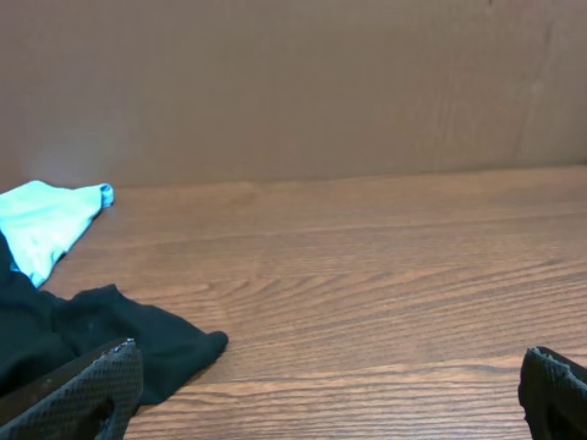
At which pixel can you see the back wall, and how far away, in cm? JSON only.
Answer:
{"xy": [310, 86], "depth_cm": 54.6}

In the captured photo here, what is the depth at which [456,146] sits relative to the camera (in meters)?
0.60

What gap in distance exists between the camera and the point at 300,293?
14.93 inches

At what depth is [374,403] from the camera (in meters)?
0.27

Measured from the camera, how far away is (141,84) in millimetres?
544

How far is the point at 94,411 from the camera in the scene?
8.3 centimetres

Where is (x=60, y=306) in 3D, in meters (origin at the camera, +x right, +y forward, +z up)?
(-0.199, 0.362, -0.074)

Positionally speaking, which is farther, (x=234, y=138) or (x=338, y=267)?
(x=234, y=138)

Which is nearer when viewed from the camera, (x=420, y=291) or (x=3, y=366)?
(x=3, y=366)

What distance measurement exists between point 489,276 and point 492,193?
20.7cm

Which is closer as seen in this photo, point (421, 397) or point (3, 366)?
point (421, 397)

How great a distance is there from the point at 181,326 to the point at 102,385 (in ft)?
0.86

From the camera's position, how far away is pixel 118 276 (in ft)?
1.39

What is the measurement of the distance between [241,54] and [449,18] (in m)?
0.28

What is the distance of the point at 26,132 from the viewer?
57.9 centimetres

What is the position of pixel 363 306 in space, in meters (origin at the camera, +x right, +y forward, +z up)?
(0.065, 0.359, -0.079)

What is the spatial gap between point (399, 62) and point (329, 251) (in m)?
0.29

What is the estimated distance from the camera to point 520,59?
533 mm
